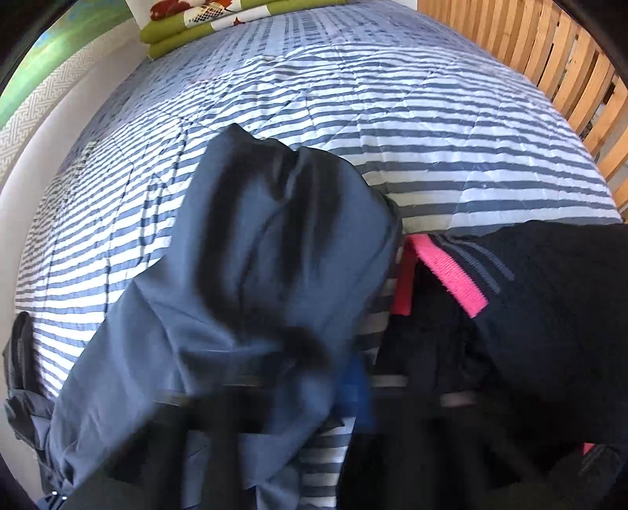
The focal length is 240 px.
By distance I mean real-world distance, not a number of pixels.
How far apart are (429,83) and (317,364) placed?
1.239 ft

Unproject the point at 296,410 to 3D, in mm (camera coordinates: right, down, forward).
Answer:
(-9, 65, 101)

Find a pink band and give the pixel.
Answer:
(455, 277)

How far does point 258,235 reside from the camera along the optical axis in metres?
0.10

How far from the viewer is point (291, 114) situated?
0.786 feet

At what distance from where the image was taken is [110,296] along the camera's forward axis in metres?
0.20

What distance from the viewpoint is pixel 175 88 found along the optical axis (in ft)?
1.17

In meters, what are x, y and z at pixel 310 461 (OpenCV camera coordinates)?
(-0.003, 0.122, 0.122)

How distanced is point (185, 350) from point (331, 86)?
333 millimetres

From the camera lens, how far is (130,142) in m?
0.30

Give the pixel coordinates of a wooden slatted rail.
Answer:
[550,59]

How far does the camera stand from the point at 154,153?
0.881 feet

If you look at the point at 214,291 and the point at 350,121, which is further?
the point at 350,121

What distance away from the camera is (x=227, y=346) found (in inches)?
4.01

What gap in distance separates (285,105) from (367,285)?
0.26 m

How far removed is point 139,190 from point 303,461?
343mm

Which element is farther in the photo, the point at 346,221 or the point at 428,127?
the point at 428,127

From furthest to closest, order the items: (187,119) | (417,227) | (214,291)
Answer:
(187,119) > (417,227) > (214,291)

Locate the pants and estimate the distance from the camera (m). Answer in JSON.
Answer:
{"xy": [255, 274], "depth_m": 0.102}

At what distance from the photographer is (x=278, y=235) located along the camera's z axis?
0.335 ft
